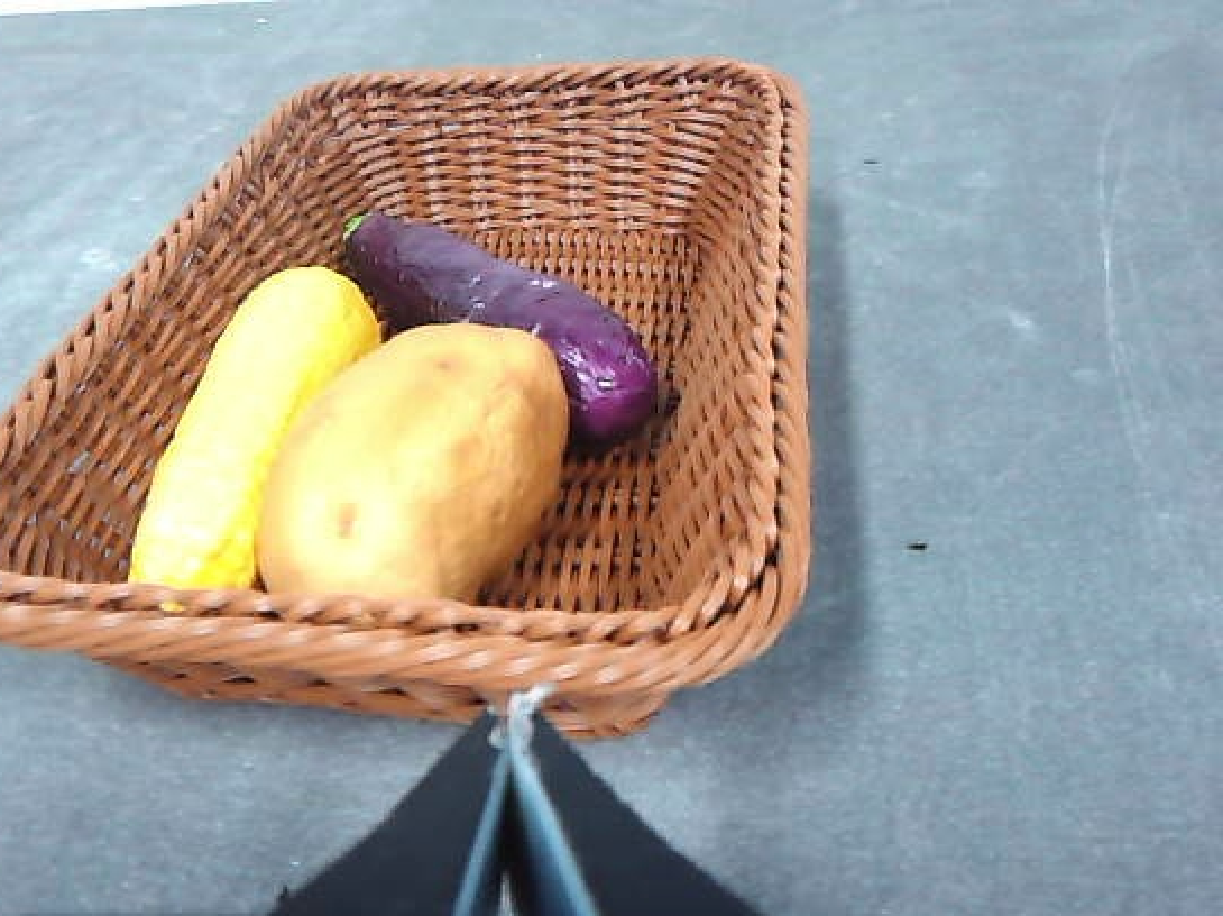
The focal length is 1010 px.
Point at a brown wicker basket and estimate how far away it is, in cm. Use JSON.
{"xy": [685, 250], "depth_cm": 38.2}
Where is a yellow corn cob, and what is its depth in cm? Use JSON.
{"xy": [247, 414], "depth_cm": 26.0}
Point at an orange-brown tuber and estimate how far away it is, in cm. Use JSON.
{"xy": [418, 461], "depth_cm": 22.1}
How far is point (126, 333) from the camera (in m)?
0.28
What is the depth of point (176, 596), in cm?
19.5
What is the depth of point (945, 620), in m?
0.26
